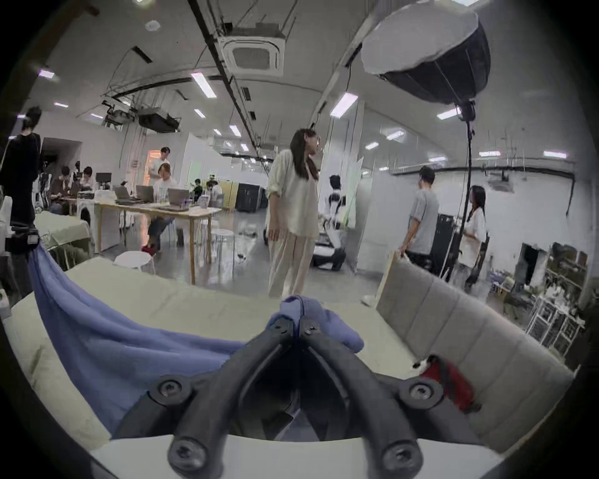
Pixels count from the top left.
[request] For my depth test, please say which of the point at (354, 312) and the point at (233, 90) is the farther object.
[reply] The point at (233, 90)
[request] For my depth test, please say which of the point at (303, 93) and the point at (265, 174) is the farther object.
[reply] The point at (265, 174)
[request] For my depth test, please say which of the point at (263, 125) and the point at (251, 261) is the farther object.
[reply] The point at (263, 125)
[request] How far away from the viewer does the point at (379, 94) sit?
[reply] About 3.86 meters
